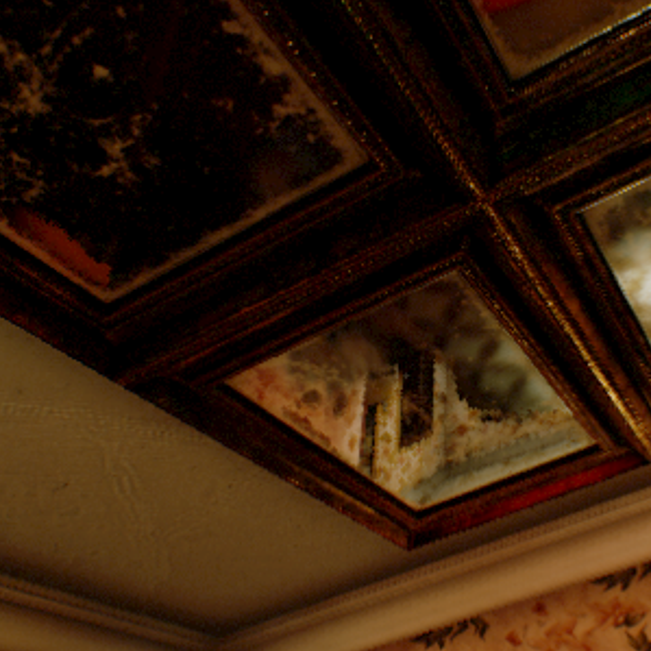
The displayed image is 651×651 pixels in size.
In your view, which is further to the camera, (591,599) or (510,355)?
(591,599)

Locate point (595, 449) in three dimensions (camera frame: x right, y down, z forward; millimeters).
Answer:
(904, 411, 2235)

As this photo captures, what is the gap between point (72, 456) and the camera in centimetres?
216

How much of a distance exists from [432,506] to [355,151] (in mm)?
1570

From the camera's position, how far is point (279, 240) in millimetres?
1471

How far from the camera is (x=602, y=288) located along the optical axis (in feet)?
5.30

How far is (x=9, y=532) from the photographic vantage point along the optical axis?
98.3 inches

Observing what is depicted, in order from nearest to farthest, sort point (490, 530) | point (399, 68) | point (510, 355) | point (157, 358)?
point (399, 68) → point (157, 358) → point (510, 355) → point (490, 530)

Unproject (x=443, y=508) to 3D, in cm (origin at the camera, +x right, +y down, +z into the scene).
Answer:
(43, 64, 248)

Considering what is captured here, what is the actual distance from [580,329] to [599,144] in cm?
57

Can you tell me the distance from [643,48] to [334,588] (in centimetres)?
260

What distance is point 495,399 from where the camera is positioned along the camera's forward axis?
201 cm

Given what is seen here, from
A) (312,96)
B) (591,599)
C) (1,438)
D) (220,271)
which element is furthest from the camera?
(591,599)

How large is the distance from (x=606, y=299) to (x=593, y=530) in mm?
1314

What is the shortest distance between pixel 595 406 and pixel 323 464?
2.80ft

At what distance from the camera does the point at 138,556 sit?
2.71 m

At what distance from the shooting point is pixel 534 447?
2235mm

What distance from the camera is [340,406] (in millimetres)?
1996

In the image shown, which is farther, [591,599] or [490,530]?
[490,530]

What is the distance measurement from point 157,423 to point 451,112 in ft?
4.13

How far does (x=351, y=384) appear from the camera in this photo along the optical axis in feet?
6.29

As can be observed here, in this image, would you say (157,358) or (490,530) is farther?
(490,530)

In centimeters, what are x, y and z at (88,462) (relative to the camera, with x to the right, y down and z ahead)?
(-67, 39, 219)
